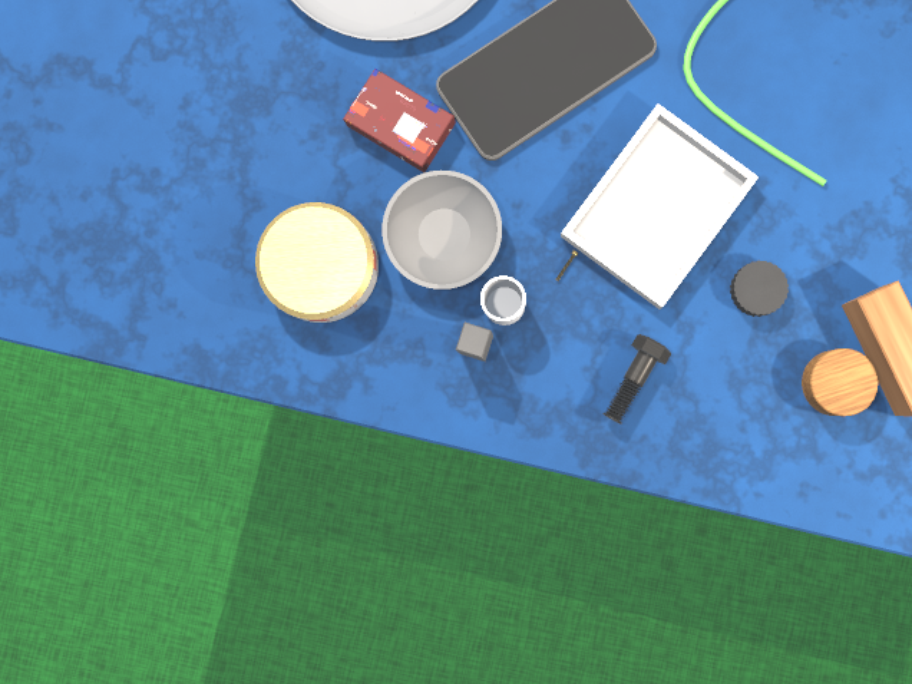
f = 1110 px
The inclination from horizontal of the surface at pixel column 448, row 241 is 0°.
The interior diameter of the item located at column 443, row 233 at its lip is 0.08m.
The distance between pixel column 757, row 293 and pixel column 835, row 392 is 0.09m.
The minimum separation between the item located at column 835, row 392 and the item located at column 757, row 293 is 0.05m.
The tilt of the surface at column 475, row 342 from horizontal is 0°.
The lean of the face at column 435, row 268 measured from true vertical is 49°.
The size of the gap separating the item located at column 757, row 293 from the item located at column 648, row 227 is 0.03m.
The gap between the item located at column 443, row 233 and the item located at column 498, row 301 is 0.01m.
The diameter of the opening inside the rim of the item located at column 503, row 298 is 0.03m.
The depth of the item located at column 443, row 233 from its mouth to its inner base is 0.02m.
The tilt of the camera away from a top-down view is 5°.
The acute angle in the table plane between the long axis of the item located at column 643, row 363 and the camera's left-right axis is 60°.
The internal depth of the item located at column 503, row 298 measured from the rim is 0.04m.
